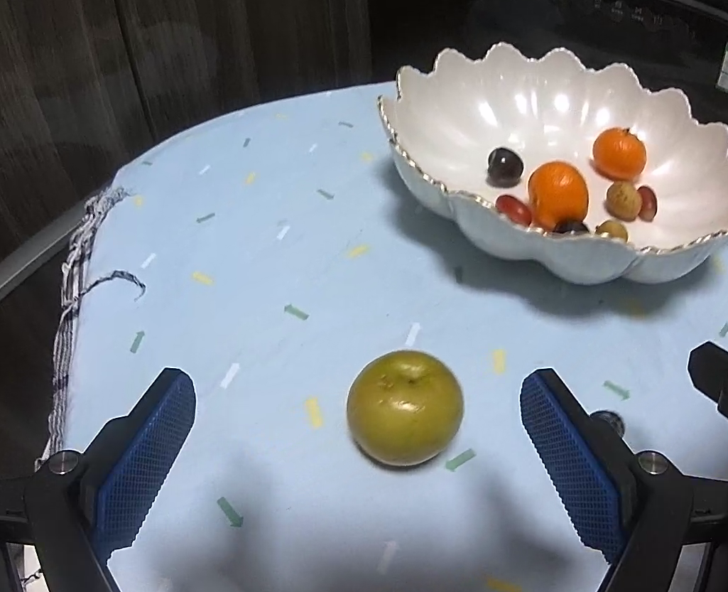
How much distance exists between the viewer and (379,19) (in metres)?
0.596

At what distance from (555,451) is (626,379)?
142mm

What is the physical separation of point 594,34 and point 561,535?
56.2 centimetres

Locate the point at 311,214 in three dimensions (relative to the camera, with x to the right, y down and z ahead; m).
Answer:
(-0.037, -0.057, 0.298)

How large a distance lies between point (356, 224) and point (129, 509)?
9.47 inches

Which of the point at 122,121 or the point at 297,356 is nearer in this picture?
the point at 297,356

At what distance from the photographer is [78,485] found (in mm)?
64

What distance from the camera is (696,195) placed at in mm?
257

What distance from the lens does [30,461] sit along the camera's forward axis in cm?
44.8

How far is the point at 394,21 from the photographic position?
1.926 ft

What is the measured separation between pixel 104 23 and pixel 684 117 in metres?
0.568

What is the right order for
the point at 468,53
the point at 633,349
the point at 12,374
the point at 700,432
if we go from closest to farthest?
the point at 700,432, the point at 633,349, the point at 12,374, the point at 468,53

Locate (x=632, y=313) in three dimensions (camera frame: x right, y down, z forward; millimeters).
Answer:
(160, 14, 225)

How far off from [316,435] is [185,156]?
29.2 cm

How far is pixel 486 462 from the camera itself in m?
0.179

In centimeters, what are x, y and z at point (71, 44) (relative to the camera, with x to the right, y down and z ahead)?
(-29.6, -24.5, 31.0)

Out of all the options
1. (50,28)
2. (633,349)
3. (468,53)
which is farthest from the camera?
(468,53)

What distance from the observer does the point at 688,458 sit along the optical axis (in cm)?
16.1

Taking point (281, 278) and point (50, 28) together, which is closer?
point (281, 278)

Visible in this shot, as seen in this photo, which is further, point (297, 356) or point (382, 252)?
point (382, 252)

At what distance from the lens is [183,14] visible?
0.399 m

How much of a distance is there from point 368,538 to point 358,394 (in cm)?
6.2

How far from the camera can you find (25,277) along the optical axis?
0.377 metres
